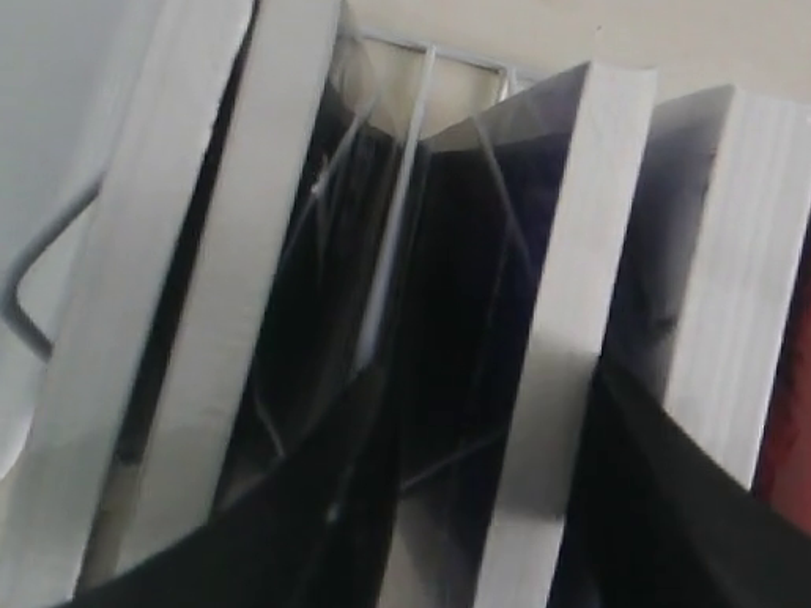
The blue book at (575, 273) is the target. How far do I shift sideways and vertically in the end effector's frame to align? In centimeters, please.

The sideways and vertical offset from the gripper's axis to the blue book at (575, 273) is 1.2 centimeters to the right and 2.1 centimeters up.

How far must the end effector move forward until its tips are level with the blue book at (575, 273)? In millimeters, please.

For the fingertips to be even with the blue book at (575, 273), the arm must advance 9 millimeters.

